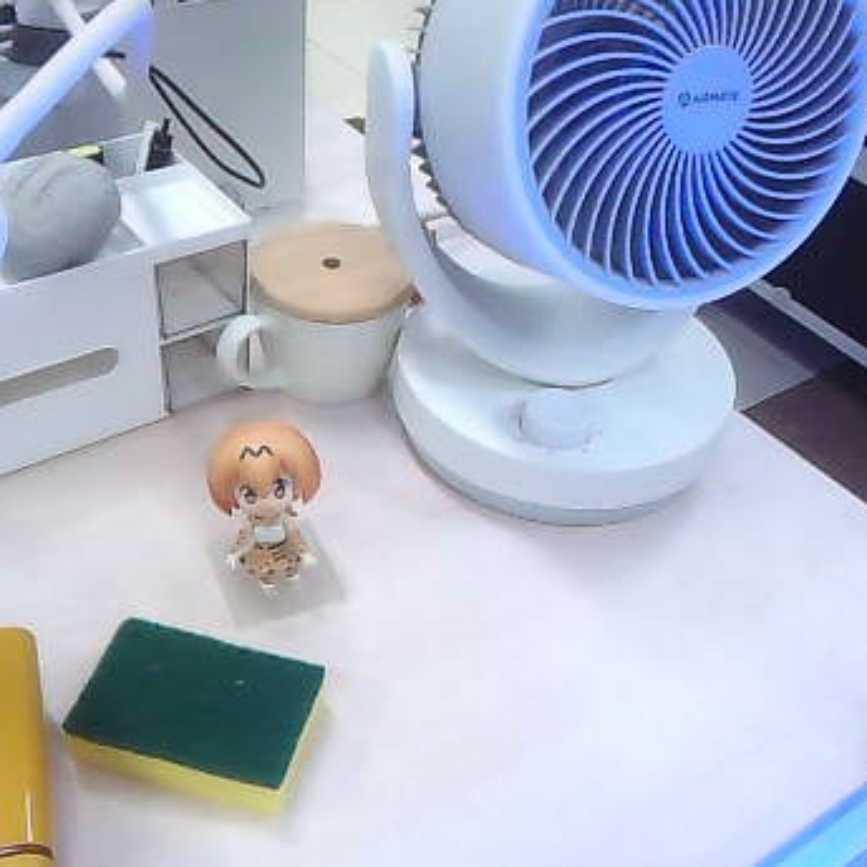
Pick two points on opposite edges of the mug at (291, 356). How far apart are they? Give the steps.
Physical size ~ 10.7 cm
Opposite edges: (217, 359), (391, 353)
Size in pixels = sqrt((391 - 217)**2 + (359 - 353)**2) = 174 px
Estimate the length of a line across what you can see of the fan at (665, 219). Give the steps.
Physical size ~ 22.4 cm
Opposite edges: (381, 219), (820, 219)
Size in pixels = 820 - 381 = 439 px
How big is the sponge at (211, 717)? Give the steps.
Physical size ~ 10.5 cm
Opposite edges: (88, 682), (304, 744)
Size in pixels = sqrt((304 - 88)**2 + (744 - 682)**2) = 225 px
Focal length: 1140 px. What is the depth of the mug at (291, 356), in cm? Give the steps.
Depth = focal length * physical size / size in pixels = 1140 * 10.7 / 174 = 70.1 cm
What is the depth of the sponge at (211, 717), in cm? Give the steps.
Depth = focal length * physical size / size in pixels = 1140 * 10.5 / 225 = 53.2 cm
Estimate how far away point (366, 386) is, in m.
0.72
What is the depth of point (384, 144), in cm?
60.5
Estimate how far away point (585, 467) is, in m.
0.63
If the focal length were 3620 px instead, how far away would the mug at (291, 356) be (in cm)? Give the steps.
Depth = focal length * physical size / size in pixels = 3620 * 10.7 / 174 = 222.6 cm
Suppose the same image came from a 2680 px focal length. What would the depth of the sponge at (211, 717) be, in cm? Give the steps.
Depth = focal length * physical size / size in pixels = 2680 * 10.5 / 225 = 125.1 cm
